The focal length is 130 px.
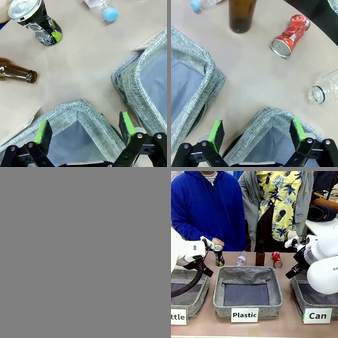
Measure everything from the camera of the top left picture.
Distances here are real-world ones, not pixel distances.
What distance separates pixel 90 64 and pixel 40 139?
0.613 ft

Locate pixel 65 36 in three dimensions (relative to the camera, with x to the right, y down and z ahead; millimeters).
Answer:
(-41, -108, 271)

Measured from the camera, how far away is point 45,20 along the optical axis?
0.196 m

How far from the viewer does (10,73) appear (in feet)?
0.770

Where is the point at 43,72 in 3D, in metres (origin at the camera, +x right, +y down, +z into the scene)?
(-0.087, -0.024, 0.267)

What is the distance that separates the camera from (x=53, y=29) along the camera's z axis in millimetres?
231

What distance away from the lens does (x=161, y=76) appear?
0.229m

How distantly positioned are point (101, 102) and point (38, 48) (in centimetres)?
18.7

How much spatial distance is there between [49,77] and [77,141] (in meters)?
0.146

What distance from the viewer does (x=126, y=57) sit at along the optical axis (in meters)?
0.249

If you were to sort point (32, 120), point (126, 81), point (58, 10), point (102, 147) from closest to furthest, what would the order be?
point (126, 81), point (102, 147), point (32, 120), point (58, 10)

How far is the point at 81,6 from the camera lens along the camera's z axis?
0.275 m

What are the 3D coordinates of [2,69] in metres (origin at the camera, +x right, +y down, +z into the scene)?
(-0.175, -0.031, 0.234)

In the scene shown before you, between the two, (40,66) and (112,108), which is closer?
(112,108)

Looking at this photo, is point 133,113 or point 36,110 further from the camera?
point 36,110

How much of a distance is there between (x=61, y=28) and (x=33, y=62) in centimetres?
10.4

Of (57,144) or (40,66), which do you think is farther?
(40,66)

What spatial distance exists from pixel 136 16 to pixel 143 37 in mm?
57

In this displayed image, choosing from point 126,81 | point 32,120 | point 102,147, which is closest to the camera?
point 126,81

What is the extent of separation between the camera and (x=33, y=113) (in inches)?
10.21

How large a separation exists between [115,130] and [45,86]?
0.566 ft

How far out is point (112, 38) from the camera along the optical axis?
0.257m

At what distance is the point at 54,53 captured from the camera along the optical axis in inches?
10.58
